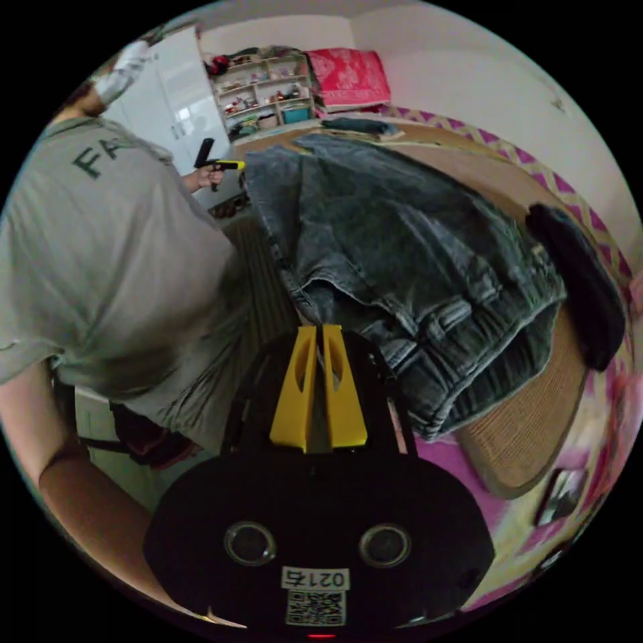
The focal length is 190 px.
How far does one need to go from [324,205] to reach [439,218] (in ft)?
0.77

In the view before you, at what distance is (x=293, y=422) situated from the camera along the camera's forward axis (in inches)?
2.53

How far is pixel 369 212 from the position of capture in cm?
29.3

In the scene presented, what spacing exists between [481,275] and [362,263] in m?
0.18

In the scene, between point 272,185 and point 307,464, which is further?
point 272,185

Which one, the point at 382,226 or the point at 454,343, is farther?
the point at 382,226

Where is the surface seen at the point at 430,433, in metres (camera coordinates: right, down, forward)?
(0.117, 0.113, 0.164)

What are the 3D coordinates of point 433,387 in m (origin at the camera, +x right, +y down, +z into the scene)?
(0.122, 0.065, 0.178)

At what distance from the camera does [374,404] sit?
0.07 meters

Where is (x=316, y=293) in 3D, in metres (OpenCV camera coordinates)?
(-0.006, -0.044, 0.245)

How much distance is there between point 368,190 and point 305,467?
1.506ft

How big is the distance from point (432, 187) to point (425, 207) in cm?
12.5

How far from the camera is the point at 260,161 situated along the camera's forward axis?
571 millimetres

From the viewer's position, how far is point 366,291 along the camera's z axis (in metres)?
0.24

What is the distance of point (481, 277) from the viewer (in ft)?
0.66

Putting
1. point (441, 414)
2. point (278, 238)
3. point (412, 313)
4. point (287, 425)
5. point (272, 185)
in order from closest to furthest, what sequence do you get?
point (287, 425) → point (441, 414) → point (412, 313) → point (278, 238) → point (272, 185)

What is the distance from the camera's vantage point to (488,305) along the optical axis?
18.7 centimetres

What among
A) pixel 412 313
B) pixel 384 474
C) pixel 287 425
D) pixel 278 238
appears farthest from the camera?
pixel 278 238

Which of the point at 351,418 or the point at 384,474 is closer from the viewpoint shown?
the point at 384,474

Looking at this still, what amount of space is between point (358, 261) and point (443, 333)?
6.15 inches

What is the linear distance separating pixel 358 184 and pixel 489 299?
36.2cm

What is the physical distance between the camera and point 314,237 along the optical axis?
29.5 cm

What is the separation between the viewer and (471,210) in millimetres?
280
